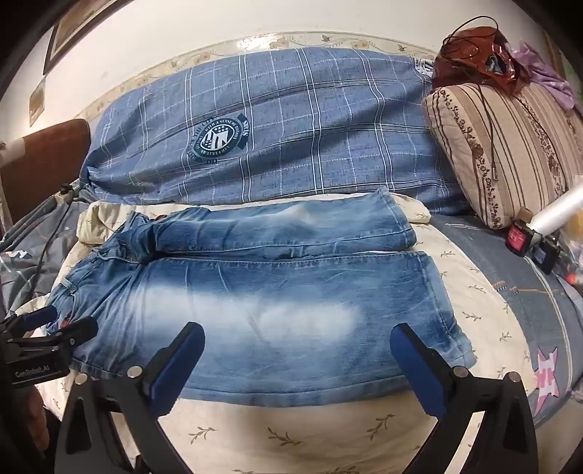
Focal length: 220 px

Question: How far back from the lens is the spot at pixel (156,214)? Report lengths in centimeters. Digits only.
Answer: 47.2

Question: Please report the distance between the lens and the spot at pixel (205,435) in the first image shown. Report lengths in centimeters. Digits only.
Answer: 12.7

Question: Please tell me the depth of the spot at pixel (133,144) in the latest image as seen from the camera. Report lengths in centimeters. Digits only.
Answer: 47.3

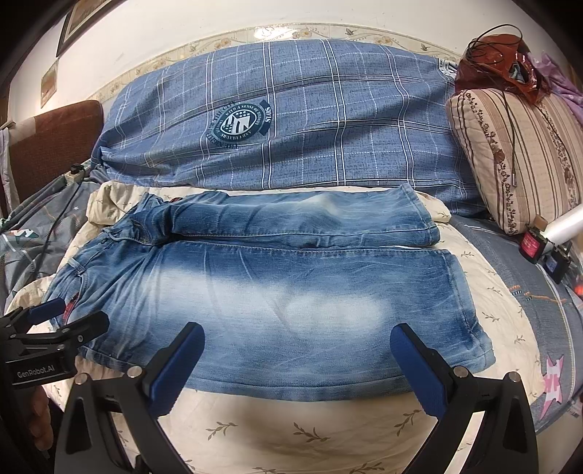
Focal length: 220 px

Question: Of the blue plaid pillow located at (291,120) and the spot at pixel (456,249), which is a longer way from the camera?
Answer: blue plaid pillow located at (291,120)

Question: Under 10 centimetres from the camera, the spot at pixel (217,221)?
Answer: No.

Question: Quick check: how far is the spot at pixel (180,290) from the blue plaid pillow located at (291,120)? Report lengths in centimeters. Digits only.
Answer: 41.9

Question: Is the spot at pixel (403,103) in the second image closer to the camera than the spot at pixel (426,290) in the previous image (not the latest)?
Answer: No.

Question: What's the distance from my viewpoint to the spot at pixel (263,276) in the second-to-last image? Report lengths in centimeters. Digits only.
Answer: 26.3

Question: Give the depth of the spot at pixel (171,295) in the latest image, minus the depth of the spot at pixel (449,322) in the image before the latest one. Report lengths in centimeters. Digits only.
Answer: 5.0

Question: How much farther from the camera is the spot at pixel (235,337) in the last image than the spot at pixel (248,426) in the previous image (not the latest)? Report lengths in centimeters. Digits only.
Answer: 5.0

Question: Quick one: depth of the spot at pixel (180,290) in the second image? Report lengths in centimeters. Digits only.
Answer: 23.0

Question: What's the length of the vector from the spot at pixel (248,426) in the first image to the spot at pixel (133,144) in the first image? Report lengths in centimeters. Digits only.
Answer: 72.6

